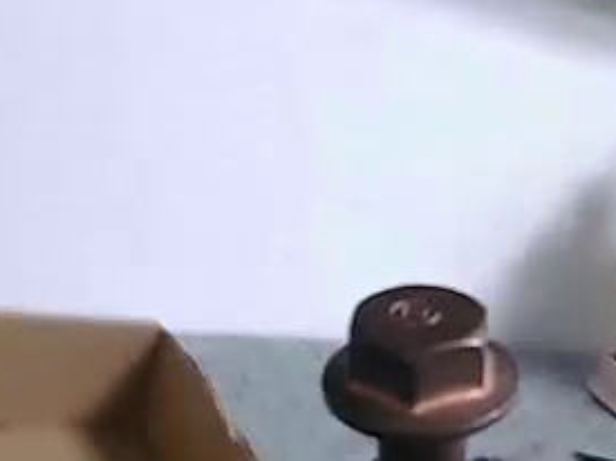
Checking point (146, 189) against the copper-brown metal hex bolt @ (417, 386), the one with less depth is the copper-brown metal hex bolt @ (417, 386).
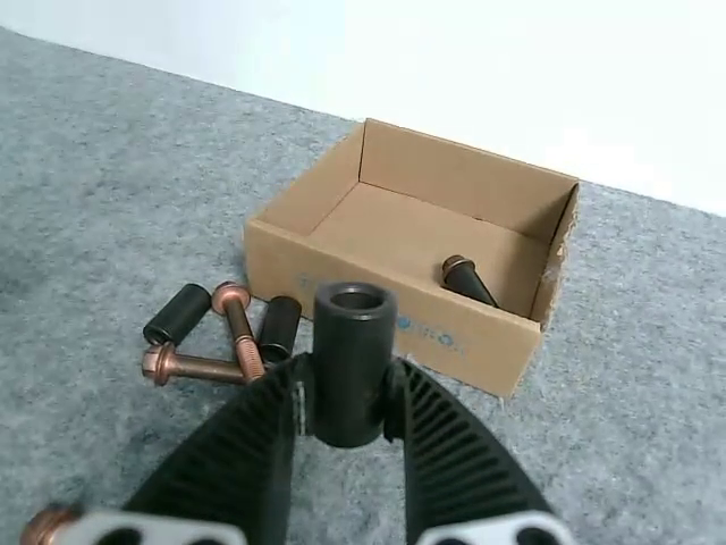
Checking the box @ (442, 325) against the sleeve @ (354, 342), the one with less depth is the sleeve.
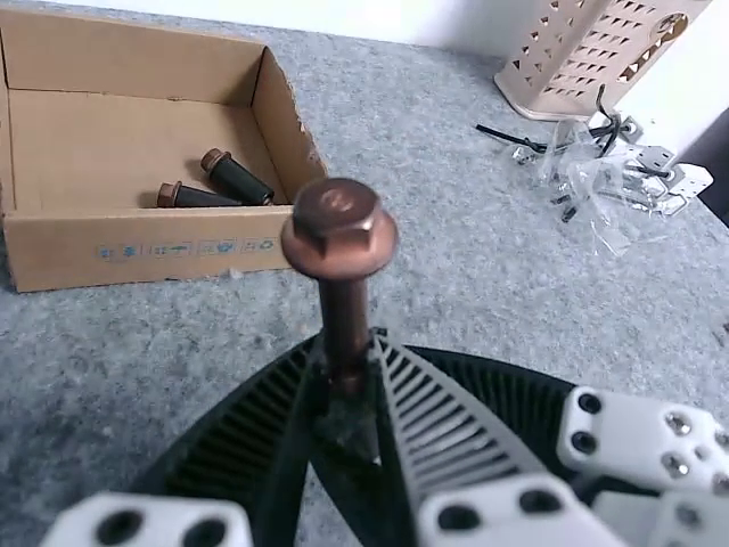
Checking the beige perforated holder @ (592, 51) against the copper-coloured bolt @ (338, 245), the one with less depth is the copper-coloured bolt.
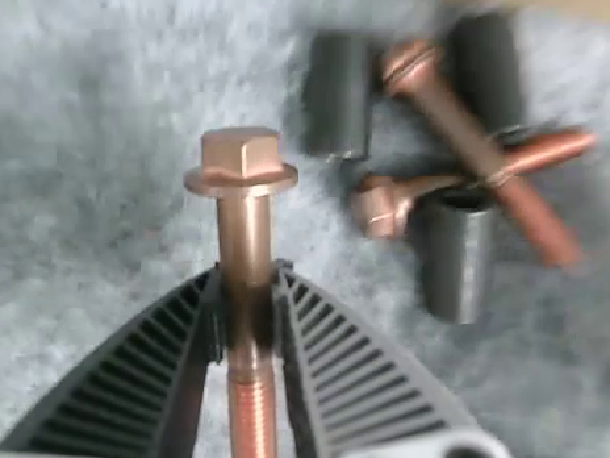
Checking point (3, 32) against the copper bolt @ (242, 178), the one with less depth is the copper bolt @ (242, 178).
